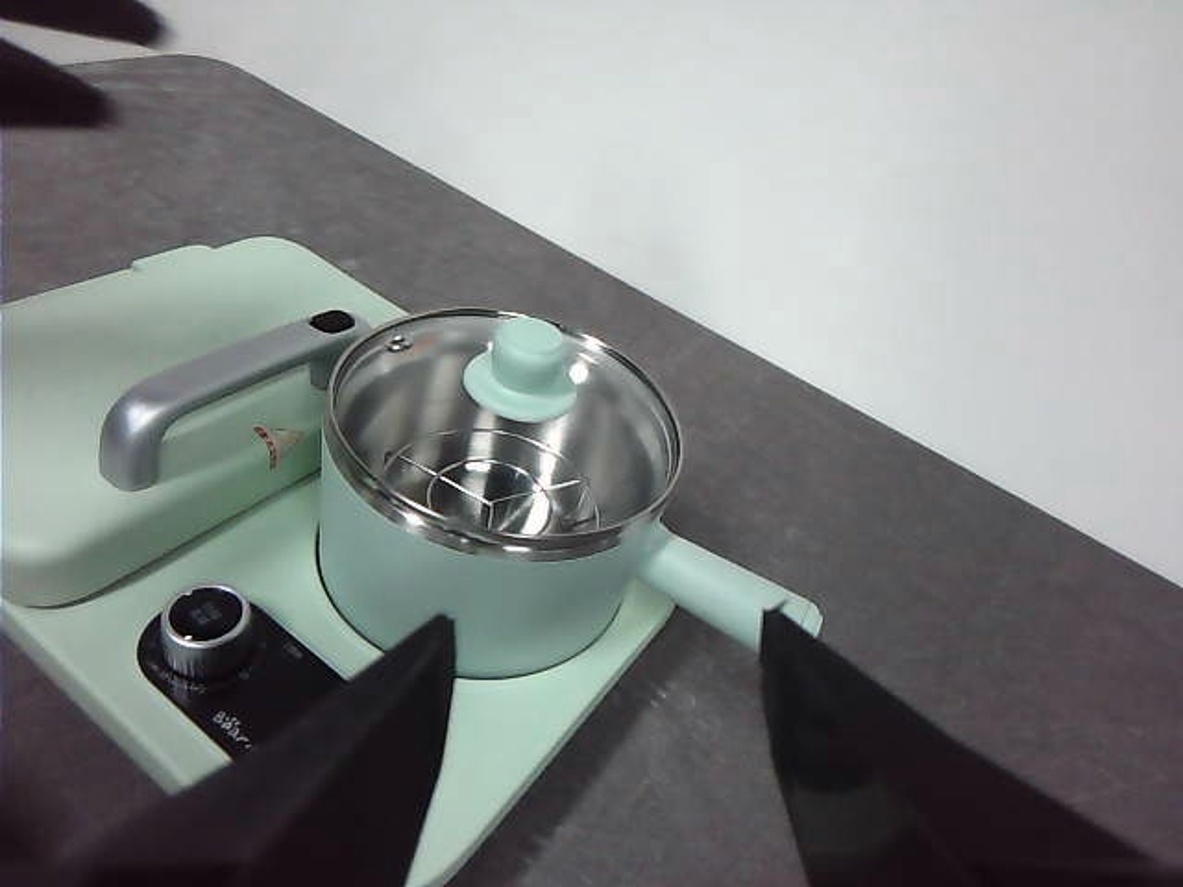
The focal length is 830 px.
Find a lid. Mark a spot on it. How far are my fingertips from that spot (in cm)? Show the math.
Where the fingertips would meet: pixel (613, 640), depth ≈ 12.3 cm
Lid: pixel (500, 433), depth ≈ 42.6 cm
Ahead = object depth - fingertip depth = 42.6 - 12.3 = 30.3 cm
Right of the fingertips ≈ -5.6 cm
Down from the fingertips ≈ -3.4 cm
Straight-line distance = √(ahead² + right² + down²) = √(30.3² + (-5.6)² + (-3.4)²) = 31.0 cm
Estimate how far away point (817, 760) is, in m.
0.096
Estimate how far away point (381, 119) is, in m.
0.868
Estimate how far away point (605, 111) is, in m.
0.745
